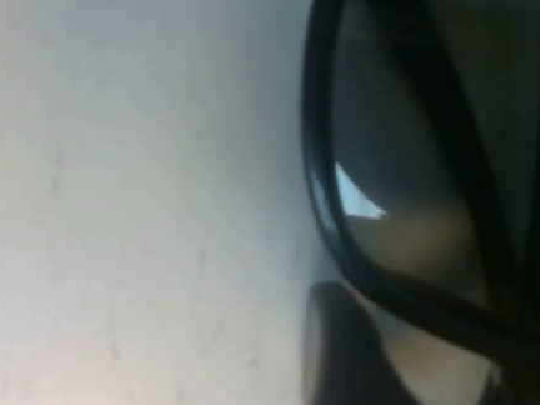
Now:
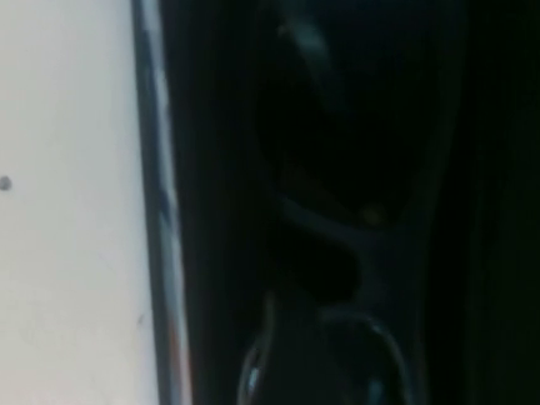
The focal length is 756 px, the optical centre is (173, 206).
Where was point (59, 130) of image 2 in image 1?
out of view
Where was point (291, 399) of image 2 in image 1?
on the gripper
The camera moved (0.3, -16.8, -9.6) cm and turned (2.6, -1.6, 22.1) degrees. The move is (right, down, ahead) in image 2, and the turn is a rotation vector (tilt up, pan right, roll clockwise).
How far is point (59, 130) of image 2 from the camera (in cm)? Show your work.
In image 1: out of view, so can't triangulate
Depth ≈ 17.1 cm
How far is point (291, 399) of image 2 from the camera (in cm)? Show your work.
In image 1: it moves with the camera, so can't triangulate
Depth ≈ 8.3 cm
